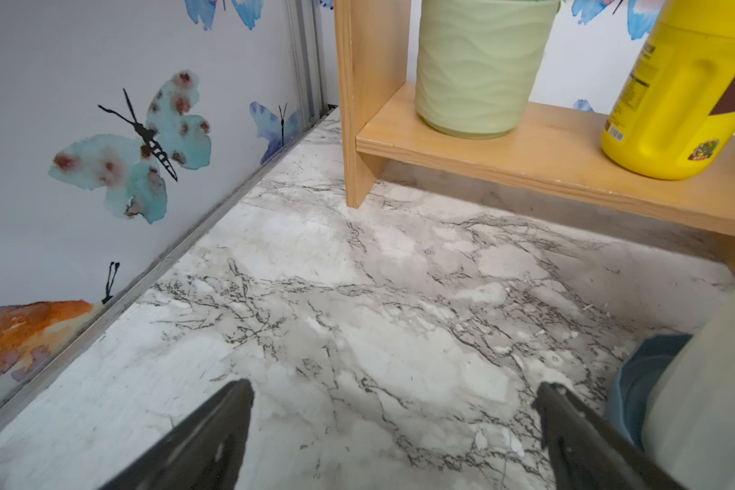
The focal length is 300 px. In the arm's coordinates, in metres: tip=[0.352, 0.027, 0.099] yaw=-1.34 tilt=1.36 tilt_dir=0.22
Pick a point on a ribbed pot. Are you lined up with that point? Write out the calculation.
Ribbed pot: at (729, 369)
Spot straight below the gripper: (384, 482)
Gap right in the image ≈ 0.126 m
Gap up in the image ≈ 0.013 m
Image right, in the arm's axes = (cos(yaw), sin(yaw)) = (cos(-1.34), sin(-1.34)) = (0.229, -0.973)
Image up, in the arm's axes = (-sin(yaw), cos(yaw)) = (0.973, 0.229)
Move = gap right * image right + gap up * image up = 0.126 * (0.229, -0.973) + 0.013 * (0.973, 0.229) = (0.042, -0.120) m
Goal = tip + move = (0.352, 0.027) + (0.042, -0.120) = (0.394, -0.093) m
Length of the move = sqrt(0.042^2 + (-0.120)^2) = 0.127 m
Lined up (within 0.02 m)? 0.127 >= 0.02, so no
